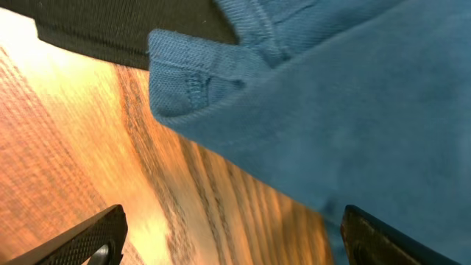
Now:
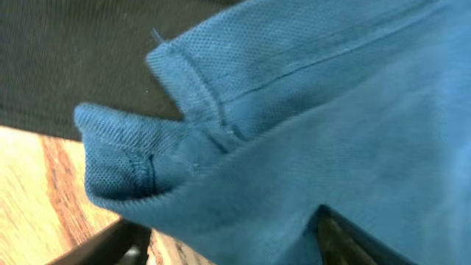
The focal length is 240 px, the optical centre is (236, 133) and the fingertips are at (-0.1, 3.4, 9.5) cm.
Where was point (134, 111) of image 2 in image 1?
[197, 36]
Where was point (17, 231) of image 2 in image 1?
[99, 151]
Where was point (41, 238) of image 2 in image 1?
[117, 158]
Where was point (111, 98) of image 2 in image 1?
[175, 28]
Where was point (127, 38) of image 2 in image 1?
out of view
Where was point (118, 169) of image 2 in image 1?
[179, 90]
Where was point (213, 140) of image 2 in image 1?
[266, 60]
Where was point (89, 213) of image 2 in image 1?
[154, 137]
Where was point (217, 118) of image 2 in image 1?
[272, 36]
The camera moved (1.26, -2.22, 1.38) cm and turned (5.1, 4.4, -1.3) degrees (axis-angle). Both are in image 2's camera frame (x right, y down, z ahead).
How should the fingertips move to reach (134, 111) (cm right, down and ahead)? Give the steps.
Same point in image 1: (197, 36)
Lens distortion: small
Without the rotation = (197, 36) rotated by (-5.1, -4.4, 1.3) degrees = (181, 58)
Disparity in y = 58 - 111 = -53 px
Pixels from centre = 58 - 133 = -75 px
Depth = (focal length * move down - pixels from centre * move ahead) / disparity = (240 * (-2.22) - (-75) * 1.38) / (-53) = (-532.8 - (-103.5)) / (-53) = -429.3 / (-53) = 8.1 cm
Right of the camera = (x - centre x) * depth / focal length = (134 - 236) * 8.1 / 240 = -3.4 cm
Down from the camera = (y - centre y) * depth / focal length = (111 - 133) * 8.1 / 240 = -0.7 cm
Offset = (right, down, depth) - fingertips = (-3.4, -0.7, 8.1) - (-0.1, 3.4, 9.5) = (-3.3, -4.1, -1.4) cm
Between the fingers? no
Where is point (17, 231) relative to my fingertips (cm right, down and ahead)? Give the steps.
Same point in image 1: (99, 151)
Lens distortion: small
Without the rotation = (99, 151) rotated by (-5.1, -4.4, 1.3) degrees = (71, 171)
Disparity in y = 171 - 231 = -60 px
Pixels from centre = 171 - 133 = 38 px
Depth = (focal length * move down - pixels from centre * move ahead) / disparity = (240 * (-2.22) - 38 * 1.38) / (-60) = (-532.8 - 52.44) / (-60) = -585.24 / (-60) = 9.8 cm
Right of the camera = (x - centre x) * depth / focal length = (17 - 236) * 9.8 / 240 = -8.9 cm
Down from the camera = (y - centre y) * depth / focal length = (231 - 133) * 9.8 / 240 = 4.0 cm
Offset = (right, down, depth) - fingertips = (-8.9, 4.0, 9.8) - (-0.1, 3.4, 9.5) = (-8.8, 0.6, 0.3) cm
Between the fingers? no
